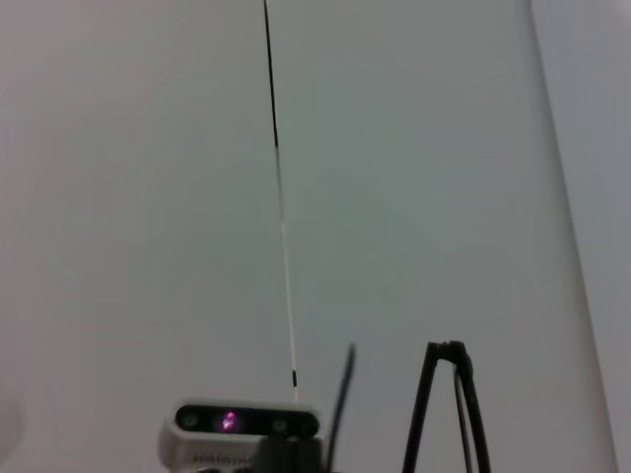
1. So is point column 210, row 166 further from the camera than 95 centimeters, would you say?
No
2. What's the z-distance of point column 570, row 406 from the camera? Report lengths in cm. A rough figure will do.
65 centimeters
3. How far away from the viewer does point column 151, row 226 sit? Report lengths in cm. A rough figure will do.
62 centimeters
